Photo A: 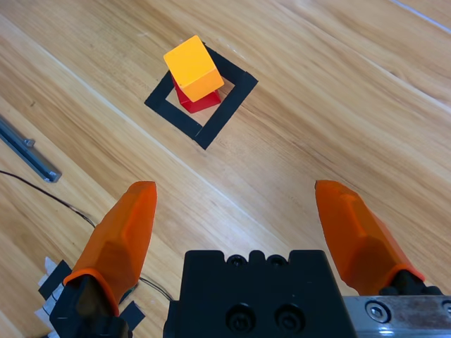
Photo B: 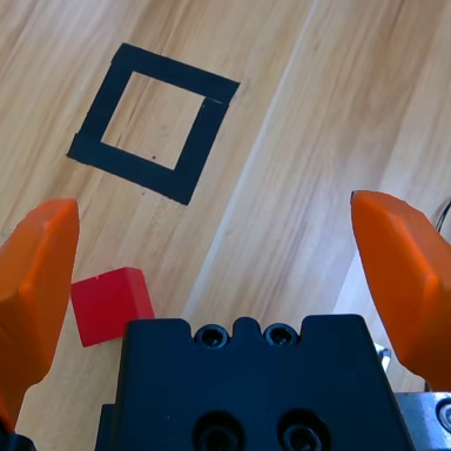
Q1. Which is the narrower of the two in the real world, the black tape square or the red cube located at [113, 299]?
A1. red cube

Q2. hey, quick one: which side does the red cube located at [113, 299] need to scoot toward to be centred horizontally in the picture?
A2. right

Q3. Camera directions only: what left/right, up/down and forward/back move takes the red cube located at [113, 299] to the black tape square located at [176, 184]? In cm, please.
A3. right: 3.8, up: 7.1, forward: 5.2

